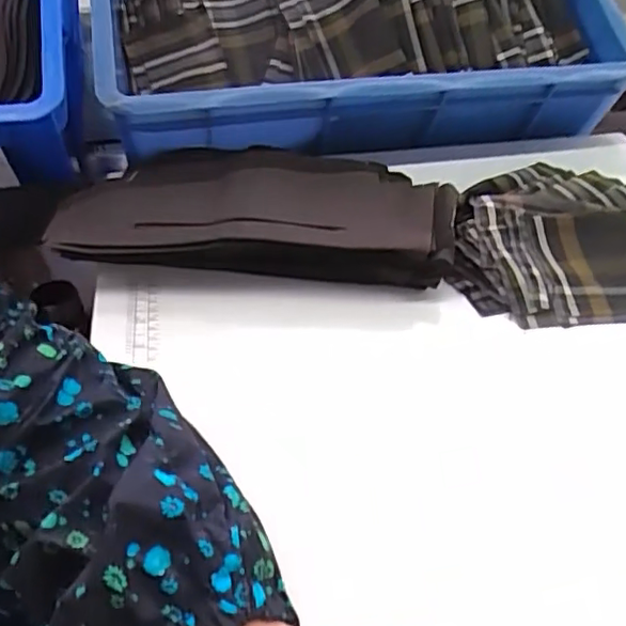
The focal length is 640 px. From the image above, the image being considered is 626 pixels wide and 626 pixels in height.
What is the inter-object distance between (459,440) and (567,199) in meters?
0.219

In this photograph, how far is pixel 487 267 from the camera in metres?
0.465

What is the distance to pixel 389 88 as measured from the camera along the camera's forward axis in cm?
58.6

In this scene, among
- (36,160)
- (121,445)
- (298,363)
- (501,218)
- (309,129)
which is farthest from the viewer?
(309,129)

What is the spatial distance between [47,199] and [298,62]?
0.936ft

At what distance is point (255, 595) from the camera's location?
0.241m

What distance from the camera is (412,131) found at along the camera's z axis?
640 mm

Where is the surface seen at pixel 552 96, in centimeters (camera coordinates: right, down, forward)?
(23.9, -21.5, 63.3)

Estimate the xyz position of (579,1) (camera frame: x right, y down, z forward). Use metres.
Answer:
(0.280, -0.327, 0.667)

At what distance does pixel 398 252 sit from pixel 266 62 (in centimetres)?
30.8

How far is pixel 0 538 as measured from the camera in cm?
27.4

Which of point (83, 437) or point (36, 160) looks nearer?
point (83, 437)

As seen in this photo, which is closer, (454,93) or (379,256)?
(379,256)

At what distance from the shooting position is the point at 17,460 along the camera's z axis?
0.891 ft

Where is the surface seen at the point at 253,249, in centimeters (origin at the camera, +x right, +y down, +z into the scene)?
(-4.2, -4.5, 44.9)

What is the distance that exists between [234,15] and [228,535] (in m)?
0.589

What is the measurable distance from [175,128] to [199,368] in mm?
248

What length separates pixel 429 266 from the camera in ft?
1.477

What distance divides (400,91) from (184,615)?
500mm

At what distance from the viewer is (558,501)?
1.547 feet

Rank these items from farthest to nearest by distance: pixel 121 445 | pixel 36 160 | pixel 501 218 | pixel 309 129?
pixel 309 129 → pixel 36 160 → pixel 501 218 → pixel 121 445

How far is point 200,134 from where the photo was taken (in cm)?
58.8

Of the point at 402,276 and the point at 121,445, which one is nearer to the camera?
the point at 121,445
